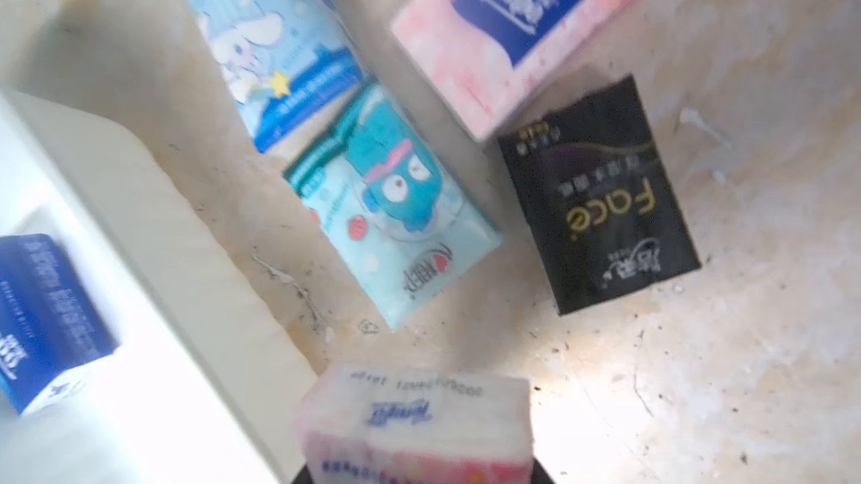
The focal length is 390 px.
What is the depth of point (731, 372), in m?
0.14
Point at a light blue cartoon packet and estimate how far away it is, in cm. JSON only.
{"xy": [402, 224], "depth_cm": 13.6}
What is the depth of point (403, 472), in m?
0.07
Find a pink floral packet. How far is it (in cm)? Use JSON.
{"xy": [414, 442], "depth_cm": 6.7}
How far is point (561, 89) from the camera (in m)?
0.14
